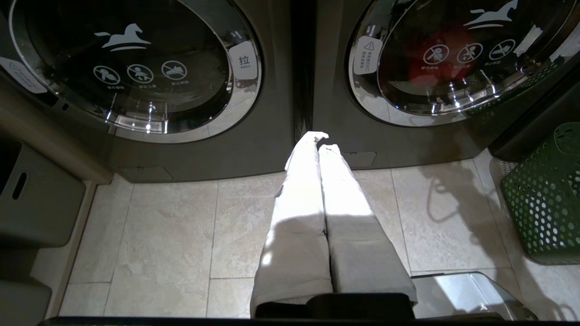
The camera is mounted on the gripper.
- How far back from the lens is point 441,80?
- 749 millimetres.
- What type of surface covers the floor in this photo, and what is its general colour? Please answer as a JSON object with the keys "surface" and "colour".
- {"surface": "tiles", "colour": "beige"}
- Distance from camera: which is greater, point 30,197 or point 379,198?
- Point 379,198.
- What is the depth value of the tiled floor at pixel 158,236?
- 1087 millimetres.
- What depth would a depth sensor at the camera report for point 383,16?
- 570 millimetres.
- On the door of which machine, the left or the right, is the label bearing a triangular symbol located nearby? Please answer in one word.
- Right
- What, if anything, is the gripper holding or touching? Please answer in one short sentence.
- The gripper does not appear to be holding anything.
